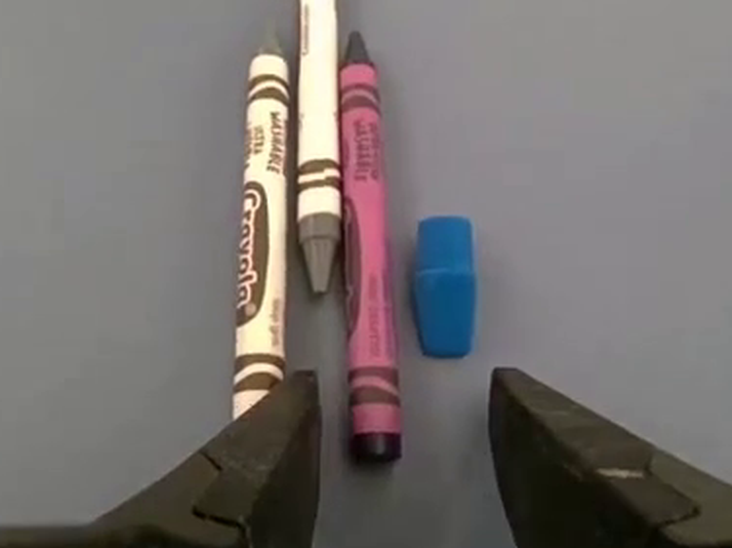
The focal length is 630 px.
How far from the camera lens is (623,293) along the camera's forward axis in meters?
0.122

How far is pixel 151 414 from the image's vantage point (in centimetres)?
10.7

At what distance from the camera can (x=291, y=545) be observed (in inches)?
3.15

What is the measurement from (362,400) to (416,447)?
0.013 meters

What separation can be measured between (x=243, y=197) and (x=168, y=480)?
6.5 cm

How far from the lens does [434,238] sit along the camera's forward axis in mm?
115

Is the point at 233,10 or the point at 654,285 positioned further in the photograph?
the point at 233,10

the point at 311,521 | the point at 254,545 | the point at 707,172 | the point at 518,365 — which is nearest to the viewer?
the point at 254,545

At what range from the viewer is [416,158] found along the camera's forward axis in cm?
13.4

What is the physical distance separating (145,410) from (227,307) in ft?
0.077

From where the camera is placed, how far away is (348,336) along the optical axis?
0.110 m

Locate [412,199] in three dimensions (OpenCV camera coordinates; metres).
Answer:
(0.009, -0.015, 0.129)

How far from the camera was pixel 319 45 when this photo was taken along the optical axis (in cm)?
13.5

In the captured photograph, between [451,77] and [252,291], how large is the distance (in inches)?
2.73

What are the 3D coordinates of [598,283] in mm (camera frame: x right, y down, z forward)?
(44, 2, 122)

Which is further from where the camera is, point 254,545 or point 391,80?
point 391,80

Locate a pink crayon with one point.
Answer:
(364, 244)

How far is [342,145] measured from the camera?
0.415 ft
